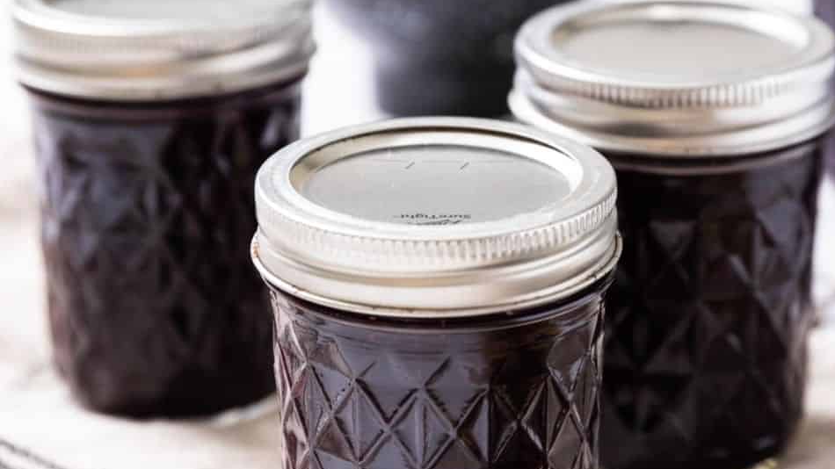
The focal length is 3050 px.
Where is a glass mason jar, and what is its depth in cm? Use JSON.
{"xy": [439, 384], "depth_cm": 58.2}
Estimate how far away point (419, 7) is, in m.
0.83
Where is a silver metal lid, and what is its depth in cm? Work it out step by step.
Location: (433, 220)
Opposite edges: (257, 216), (613, 216)
Apparent span = 613 - 257 = 356 px
Physical span: about 6.9 cm
Depth = focal length * physical span / apparent span = 3050 * 6.9 / 356 = 59.1 cm
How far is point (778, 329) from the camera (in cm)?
68.5
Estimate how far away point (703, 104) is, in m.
0.65
